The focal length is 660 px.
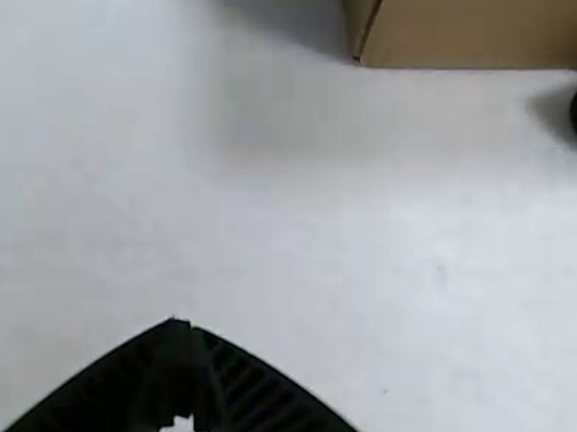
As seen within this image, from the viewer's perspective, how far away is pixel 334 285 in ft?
0.515

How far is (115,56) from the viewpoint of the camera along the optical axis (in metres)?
0.180

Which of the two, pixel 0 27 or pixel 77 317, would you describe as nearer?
pixel 77 317

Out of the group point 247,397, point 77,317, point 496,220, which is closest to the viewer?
point 247,397

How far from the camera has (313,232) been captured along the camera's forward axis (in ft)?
0.535

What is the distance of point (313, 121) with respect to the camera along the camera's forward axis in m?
0.179

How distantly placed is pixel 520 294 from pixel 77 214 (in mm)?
107

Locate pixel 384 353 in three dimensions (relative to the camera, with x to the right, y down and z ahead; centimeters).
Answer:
(2.1, 3.1, 15.1)

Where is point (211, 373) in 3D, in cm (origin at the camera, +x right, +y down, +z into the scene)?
(-1.3, 2.7, 11.3)

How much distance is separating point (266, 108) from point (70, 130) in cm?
5.2

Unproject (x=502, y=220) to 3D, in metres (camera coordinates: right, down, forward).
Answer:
(0.053, 0.001, 0.172)

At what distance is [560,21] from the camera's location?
7.07 inches

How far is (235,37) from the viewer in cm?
18.9

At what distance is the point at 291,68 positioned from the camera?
0.186 meters

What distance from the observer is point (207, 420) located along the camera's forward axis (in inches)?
4.38

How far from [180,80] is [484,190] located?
8.4cm

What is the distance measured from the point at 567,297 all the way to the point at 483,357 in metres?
0.027

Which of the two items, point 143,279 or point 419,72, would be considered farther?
point 419,72

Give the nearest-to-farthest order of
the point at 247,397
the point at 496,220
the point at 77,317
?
1. the point at 247,397
2. the point at 77,317
3. the point at 496,220

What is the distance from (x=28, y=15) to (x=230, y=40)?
0.187 feet

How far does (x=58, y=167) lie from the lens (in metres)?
0.161

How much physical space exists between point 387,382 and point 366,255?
3.1cm

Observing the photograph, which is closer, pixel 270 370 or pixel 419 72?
pixel 270 370
